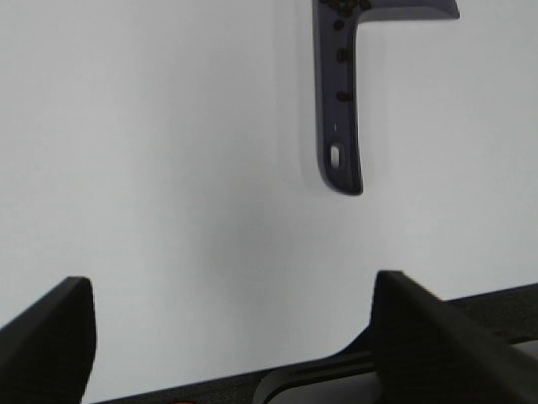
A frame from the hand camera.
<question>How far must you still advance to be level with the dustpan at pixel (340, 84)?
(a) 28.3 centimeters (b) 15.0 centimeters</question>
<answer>(a)</answer>
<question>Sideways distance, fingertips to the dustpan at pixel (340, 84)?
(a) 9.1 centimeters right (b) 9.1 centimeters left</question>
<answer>(a)</answer>
